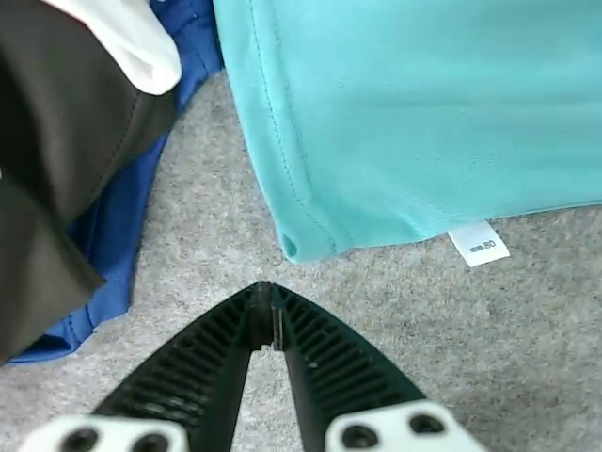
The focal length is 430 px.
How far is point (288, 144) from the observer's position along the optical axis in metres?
0.16

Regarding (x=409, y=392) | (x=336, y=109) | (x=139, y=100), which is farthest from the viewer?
(x=336, y=109)

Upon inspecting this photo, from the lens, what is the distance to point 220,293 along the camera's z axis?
0.18 metres

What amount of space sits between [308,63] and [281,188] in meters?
0.05

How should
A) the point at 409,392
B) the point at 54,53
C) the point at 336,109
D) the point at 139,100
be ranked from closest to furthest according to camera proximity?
1. the point at 409,392
2. the point at 54,53
3. the point at 139,100
4. the point at 336,109

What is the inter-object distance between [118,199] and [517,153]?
0.487 feet

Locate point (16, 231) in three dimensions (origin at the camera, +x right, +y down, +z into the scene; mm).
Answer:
(-72, 2, 113)

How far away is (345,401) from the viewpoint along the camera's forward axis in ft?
0.27

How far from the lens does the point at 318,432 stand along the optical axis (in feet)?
0.26

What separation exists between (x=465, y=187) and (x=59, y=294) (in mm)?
147

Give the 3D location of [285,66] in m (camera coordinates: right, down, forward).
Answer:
(-0.002, -0.055, 0.151)

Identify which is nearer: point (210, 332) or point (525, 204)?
point (210, 332)

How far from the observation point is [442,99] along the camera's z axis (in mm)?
153

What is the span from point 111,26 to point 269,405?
0.17 metres

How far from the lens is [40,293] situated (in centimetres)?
13.0

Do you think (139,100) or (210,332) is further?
(139,100)

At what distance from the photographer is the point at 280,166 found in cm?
16.3

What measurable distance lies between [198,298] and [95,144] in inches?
3.28

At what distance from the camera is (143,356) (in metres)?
0.20

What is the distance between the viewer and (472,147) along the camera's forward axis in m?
0.16

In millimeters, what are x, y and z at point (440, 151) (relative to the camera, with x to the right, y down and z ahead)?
(56, -26, 159)

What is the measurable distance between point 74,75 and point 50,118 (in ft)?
0.04

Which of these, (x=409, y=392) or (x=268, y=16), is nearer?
(x=409, y=392)
